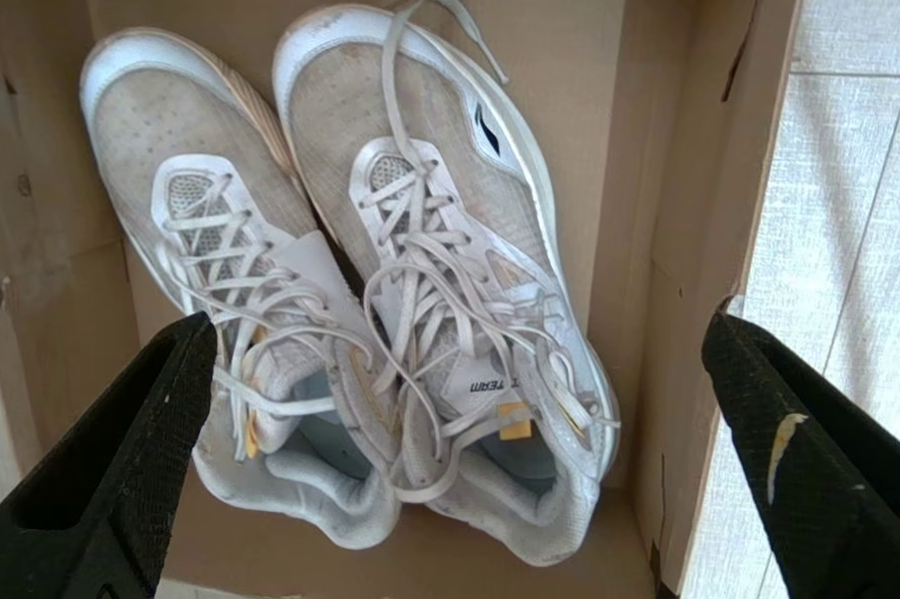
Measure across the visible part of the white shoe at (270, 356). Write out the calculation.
True size ≈ 25.7 cm
Endpoints: (167, 33), (329, 538)
Size in pixels = √((329 - 167)² + (538 - 33)²) = 530 px
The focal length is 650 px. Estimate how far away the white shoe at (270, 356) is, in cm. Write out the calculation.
Depth = focal length · true size / size in pixels = 650 · 25.7 / 530 = 31.5 cm
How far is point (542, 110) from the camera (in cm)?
33.9
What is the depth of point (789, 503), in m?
0.091
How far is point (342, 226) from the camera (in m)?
0.322
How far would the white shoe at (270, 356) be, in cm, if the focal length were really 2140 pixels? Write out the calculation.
Depth = focal length · true size / size in pixels = 2140 · 25.7 / 530 = 103.8 cm
